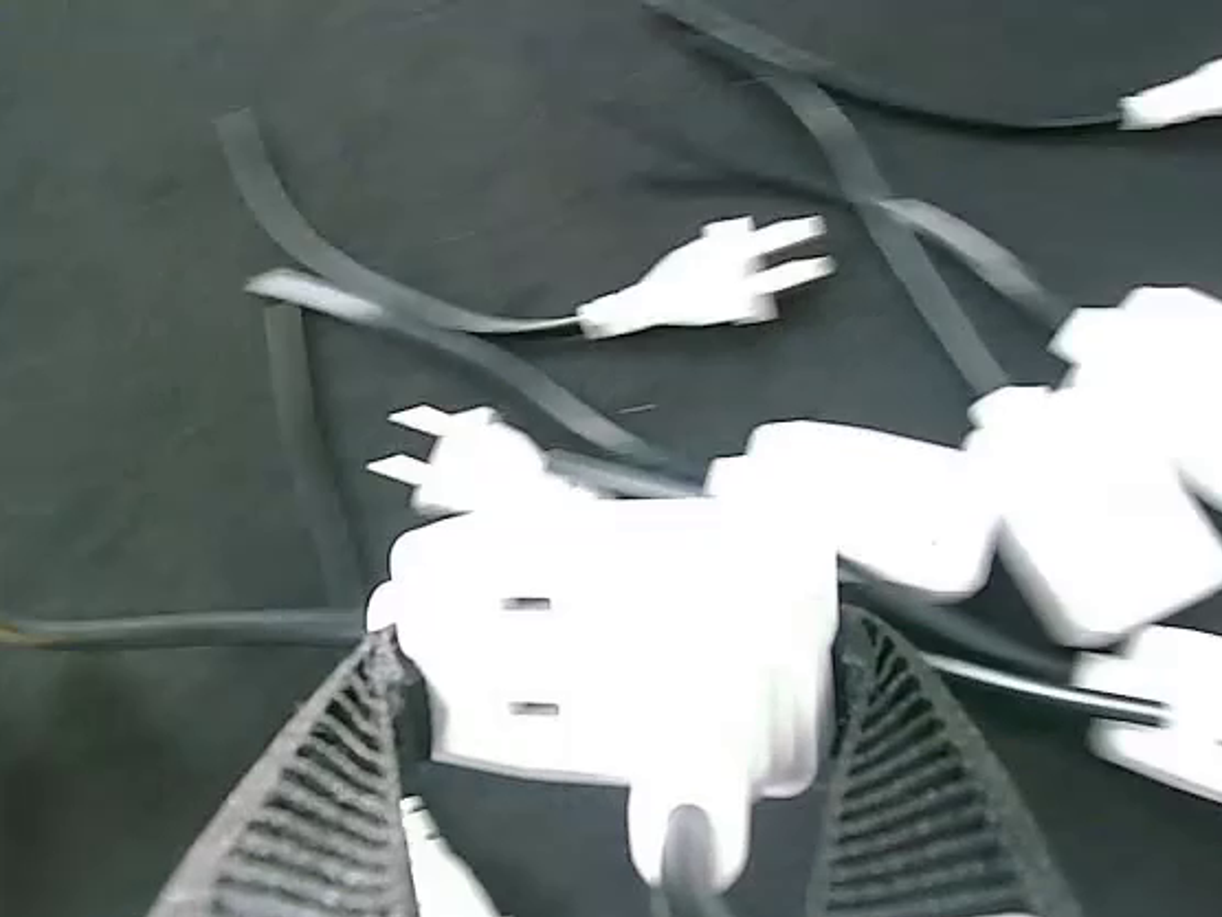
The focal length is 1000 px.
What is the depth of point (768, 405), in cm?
24.1
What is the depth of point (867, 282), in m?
0.24
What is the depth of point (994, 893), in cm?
8.6
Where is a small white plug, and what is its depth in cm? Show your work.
Pixel: (717, 280)
Opposite edges: (700, 237), (709, 325)
Size in pixels = sqrt((709 - 700)^2 + (325 - 237)^2) = 88 px
Real size ≈ 2.1 cm
Distance from the camera = focal length * real size / size in pixels = 1000 * 2.1 / 88 = 23.9 cm
